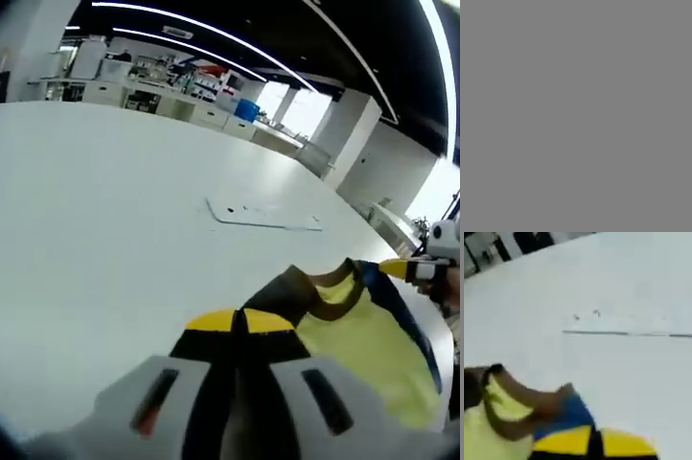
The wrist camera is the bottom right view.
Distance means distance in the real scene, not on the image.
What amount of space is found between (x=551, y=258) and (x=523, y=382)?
1.996 feet

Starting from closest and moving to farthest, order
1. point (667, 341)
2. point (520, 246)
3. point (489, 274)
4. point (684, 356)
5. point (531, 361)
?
1. point (684, 356)
2. point (667, 341)
3. point (531, 361)
4. point (489, 274)
5. point (520, 246)

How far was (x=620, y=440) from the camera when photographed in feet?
0.323

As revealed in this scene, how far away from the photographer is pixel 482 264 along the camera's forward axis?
4.981 metres

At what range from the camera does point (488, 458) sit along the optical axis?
7.40 inches

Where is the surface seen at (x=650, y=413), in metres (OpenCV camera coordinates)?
(0.057, 0.055, 0.176)

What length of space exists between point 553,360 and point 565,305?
0.145 m

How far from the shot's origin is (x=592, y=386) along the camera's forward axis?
230 millimetres

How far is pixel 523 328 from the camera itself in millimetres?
410

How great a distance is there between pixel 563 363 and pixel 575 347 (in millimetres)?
27

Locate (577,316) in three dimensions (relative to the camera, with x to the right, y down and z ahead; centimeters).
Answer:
(-0.1, -4.5, 35.6)

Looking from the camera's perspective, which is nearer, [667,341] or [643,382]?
[643,382]

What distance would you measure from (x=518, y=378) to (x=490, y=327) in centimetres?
24.7

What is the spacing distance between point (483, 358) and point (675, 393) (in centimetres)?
32.2

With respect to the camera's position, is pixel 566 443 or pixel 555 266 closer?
pixel 566 443

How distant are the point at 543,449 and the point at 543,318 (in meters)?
0.330

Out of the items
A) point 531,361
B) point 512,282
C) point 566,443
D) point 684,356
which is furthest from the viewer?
point 512,282

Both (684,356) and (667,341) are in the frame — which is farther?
(667,341)

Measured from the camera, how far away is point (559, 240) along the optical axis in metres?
2.601

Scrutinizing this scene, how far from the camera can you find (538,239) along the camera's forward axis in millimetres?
2412

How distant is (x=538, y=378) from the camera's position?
0.277 meters

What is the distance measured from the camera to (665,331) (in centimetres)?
23.9

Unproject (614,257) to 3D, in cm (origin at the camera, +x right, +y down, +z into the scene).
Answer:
(8.3, -20.2, 50.3)
